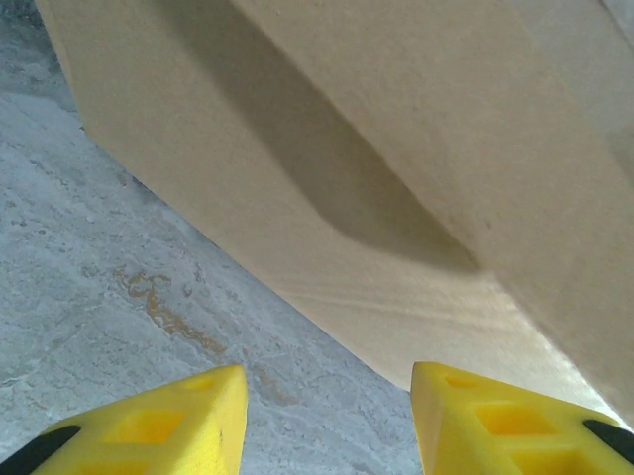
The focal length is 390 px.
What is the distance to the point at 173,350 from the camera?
0.20 m

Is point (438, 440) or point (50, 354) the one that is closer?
point (438, 440)

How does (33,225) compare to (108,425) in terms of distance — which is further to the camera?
(33,225)

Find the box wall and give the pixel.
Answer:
[396,148]

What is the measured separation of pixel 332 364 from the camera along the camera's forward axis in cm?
24.0

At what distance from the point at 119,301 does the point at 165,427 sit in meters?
0.14

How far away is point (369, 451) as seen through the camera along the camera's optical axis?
248mm

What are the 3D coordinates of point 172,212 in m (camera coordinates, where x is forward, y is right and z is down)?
(0.207, -0.079, -0.014)

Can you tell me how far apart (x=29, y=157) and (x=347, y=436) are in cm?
23.2

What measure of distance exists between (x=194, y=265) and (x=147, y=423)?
0.15 metres

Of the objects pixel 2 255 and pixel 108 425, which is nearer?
pixel 108 425

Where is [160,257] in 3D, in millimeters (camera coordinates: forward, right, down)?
(204, -85, 10)

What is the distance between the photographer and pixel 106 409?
68 millimetres

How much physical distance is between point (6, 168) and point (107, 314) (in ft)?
0.27

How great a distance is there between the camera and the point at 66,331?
186 mm

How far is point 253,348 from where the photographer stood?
0.22m

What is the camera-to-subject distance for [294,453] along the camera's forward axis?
22.8 centimetres

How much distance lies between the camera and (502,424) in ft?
0.23
